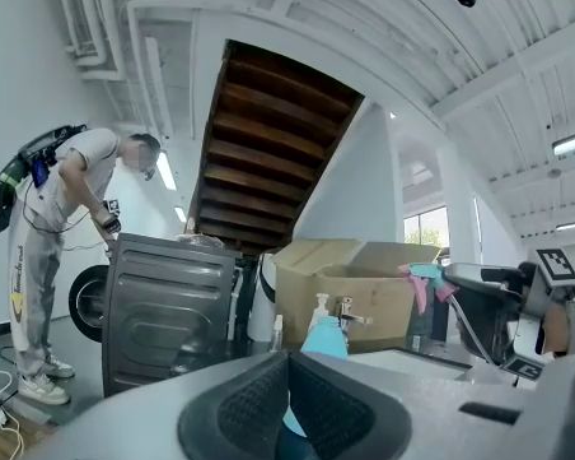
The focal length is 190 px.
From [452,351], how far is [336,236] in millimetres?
1391

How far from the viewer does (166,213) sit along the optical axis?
403.3 cm

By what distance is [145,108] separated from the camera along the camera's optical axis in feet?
5.59

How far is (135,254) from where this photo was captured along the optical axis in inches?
24.44

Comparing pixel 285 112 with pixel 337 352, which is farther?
pixel 285 112

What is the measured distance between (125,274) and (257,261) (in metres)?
1.25

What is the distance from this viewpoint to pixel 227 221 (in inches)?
90.67

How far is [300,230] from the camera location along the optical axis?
2657 millimetres

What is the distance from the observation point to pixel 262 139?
180.5cm

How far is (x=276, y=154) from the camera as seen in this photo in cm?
198.8

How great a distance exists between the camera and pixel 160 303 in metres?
0.61

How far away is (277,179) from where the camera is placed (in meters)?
2.18

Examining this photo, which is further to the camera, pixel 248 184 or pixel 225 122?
pixel 248 184

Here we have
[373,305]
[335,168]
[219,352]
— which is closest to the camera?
[219,352]

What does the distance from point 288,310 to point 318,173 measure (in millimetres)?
1656

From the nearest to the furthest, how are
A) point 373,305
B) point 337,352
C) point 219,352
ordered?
point 337,352 → point 219,352 → point 373,305

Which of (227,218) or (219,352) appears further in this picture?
(227,218)

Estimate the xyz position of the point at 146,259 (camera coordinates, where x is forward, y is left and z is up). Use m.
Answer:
(0.635, 0.543, -0.098)

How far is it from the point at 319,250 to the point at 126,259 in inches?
31.90

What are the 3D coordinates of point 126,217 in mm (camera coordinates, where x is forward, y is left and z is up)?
(2426, 2433, 269)

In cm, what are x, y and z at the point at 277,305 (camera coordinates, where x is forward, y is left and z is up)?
(93.0, 4.9, -38.4)

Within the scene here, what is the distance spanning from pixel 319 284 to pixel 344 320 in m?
0.15

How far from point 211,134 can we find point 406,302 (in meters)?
2.04
